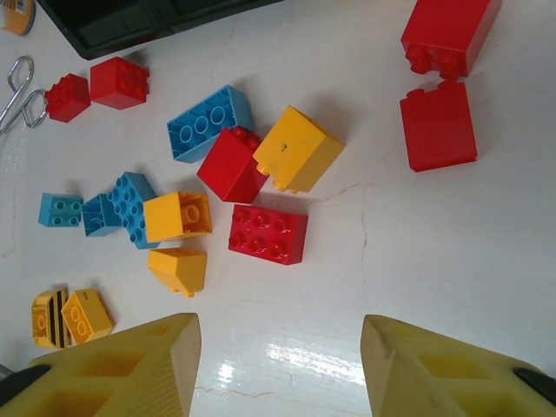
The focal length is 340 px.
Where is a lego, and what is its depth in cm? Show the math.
Pixel: (268, 234)
Edge pixels: (230, 228), (304, 241)
Size in pixels = √((304 − 230)² + (241 − 228)²) = 75 px
True size ≈ 5.1 cm
Depth = focal length × true size ÷ size in pixels = 340 × 5.1 ÷ 75 = 23.1 cm
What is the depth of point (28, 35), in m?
0.443
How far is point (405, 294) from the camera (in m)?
0.191
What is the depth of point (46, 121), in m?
0.409
